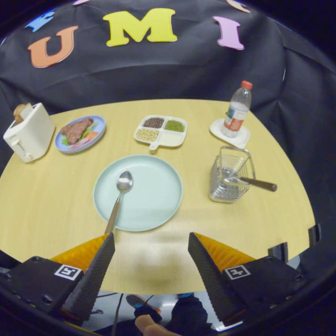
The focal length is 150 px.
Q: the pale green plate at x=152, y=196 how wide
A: 20.6 cm.
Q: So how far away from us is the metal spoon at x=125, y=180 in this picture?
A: 35.4 cm.
